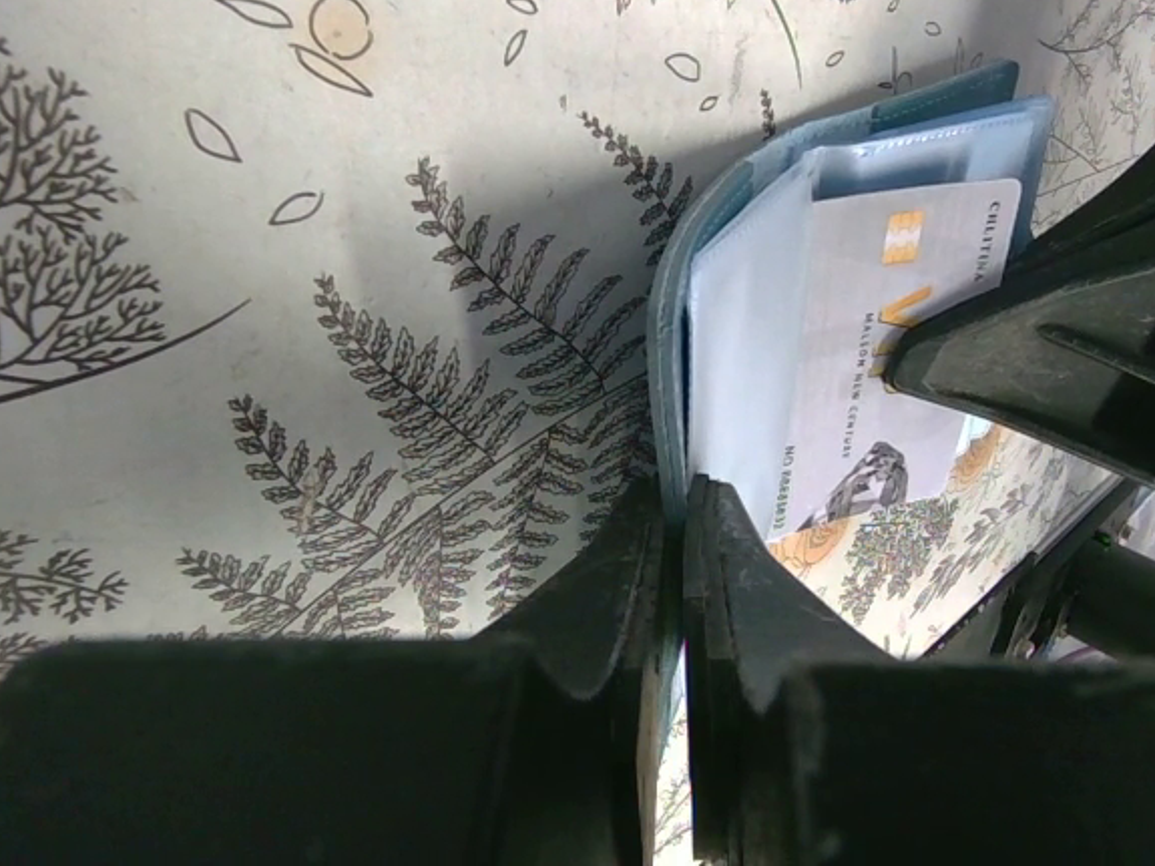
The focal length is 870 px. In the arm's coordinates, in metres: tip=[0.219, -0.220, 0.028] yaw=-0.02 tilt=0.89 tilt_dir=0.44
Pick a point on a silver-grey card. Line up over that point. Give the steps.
Silver-grey card: at (852, 364)
Going straight down, the gripper lands at: (600, 457)
Offset right in the picture ≈ 0.060 m
Offset up in the picture ≈ 0.002 m
Picture right, in the arm's axes = (cos(yaw), sin(yaw)) = (cos(-0.02), sin(-0.02)) = (1.000, -0.020)
Picture up, in the arm's axes = (-sin(yaw), cos(yaw)) = (0.020, 1.000)
Move = offset right × picture right + offset up × picture up = 0.060 × (1.000, -0.020) + 0.002 × (0.020, 1.000) = (0.060, 0.001) m
Target = tip + move = (0.219, -0.220) + (0.060, 0.001) = (0.279, -0.219) m
Length of the move = √(0.060² + 0.001²) = 0.060 m
Lined up already (within 0.02 m)? 0.060 ≥ 0.02, so no
